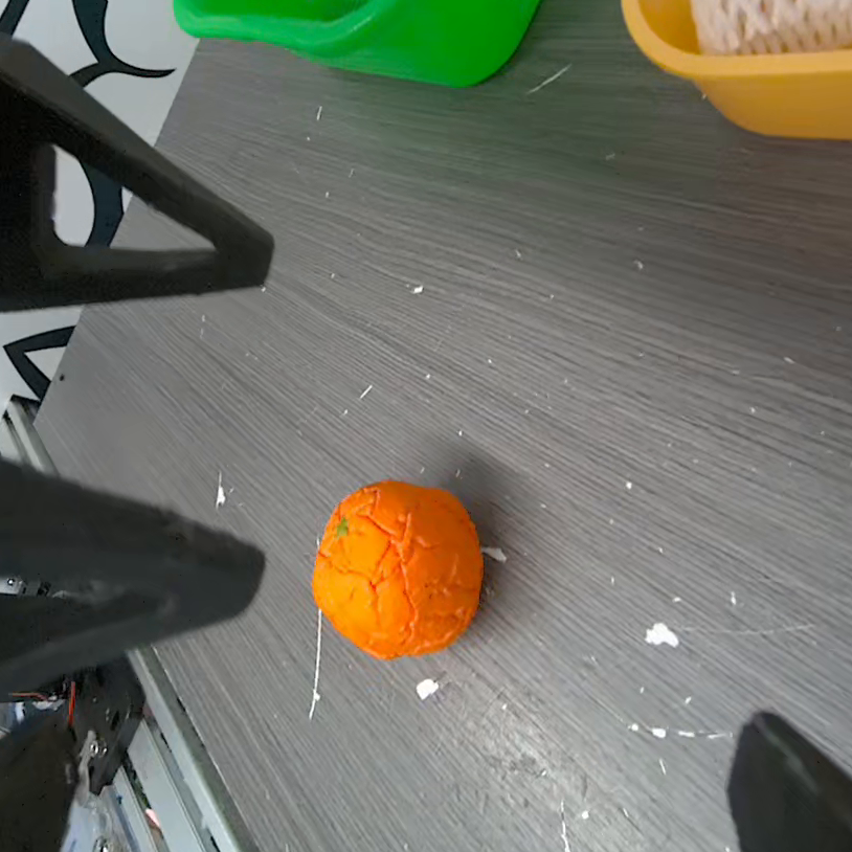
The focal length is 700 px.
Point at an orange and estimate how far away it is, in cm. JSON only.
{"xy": [402, 555], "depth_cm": 25.7}
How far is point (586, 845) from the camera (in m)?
0.241
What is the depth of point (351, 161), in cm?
44.6
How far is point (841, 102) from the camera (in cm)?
21.2
